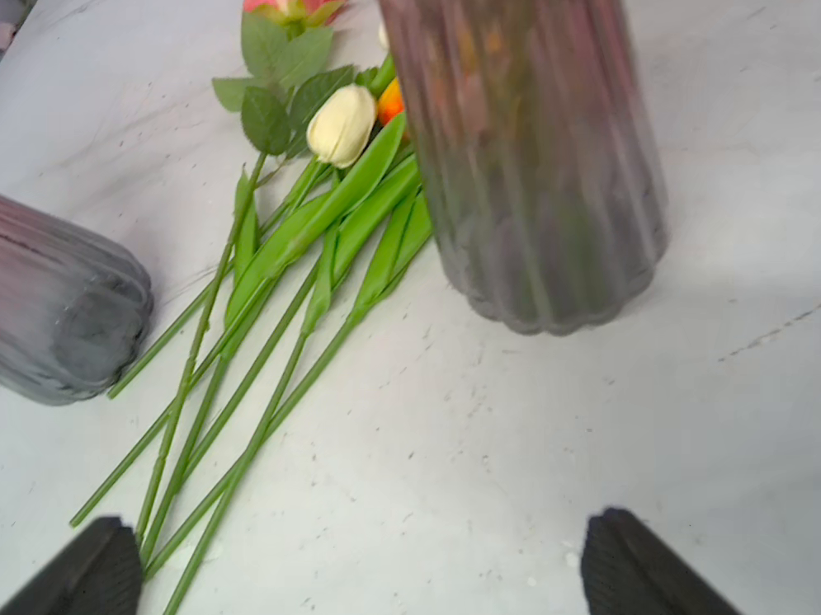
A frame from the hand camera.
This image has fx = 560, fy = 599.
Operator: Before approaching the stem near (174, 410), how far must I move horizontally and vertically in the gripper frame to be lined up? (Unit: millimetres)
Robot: 103 mm left and 136 mm down
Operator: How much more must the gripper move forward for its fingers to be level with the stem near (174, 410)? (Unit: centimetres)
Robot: Approx. 17.1 cm
